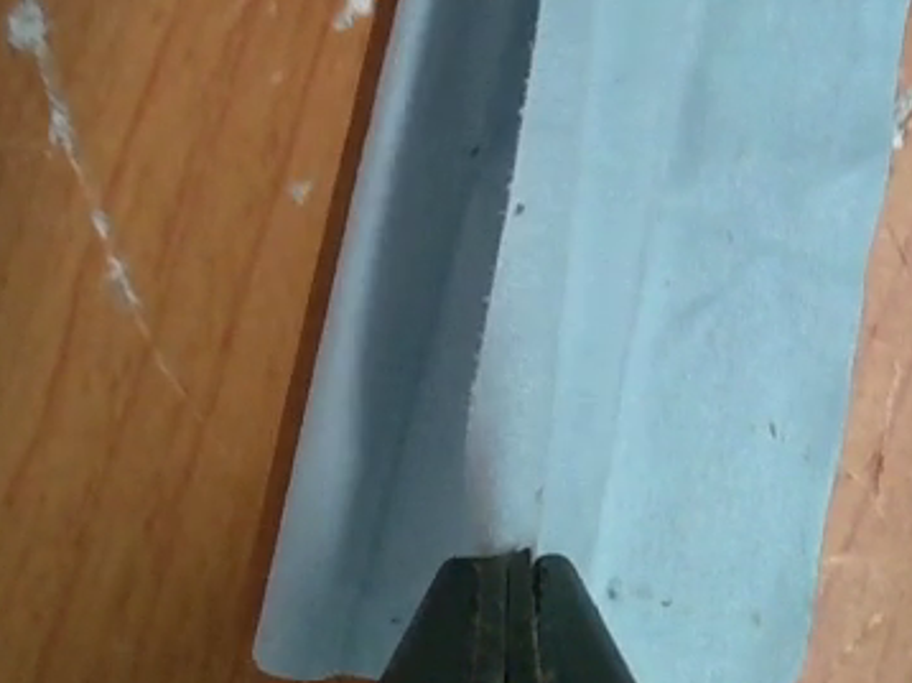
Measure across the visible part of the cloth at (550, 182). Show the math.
Real span ≈ 6.6 cm
Opposite edges: (368, 143), (866, 252)
Span in pixels = √((866 − 368)² + (252 − 143)²) = 510 px
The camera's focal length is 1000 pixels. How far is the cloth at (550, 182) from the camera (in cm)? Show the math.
Distance from the camera = focal length × real span ÷ span in pixels = 1000 × 6.6 ÷ 510 = 12.9 cm
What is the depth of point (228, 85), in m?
0.124
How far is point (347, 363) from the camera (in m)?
0.120
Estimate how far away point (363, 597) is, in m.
0.119
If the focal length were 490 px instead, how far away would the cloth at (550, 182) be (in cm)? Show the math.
Distance from the camera = focal length × real span ÷ span in pixels = 490 × 6.6 ÷ 510 = 6.3 cm
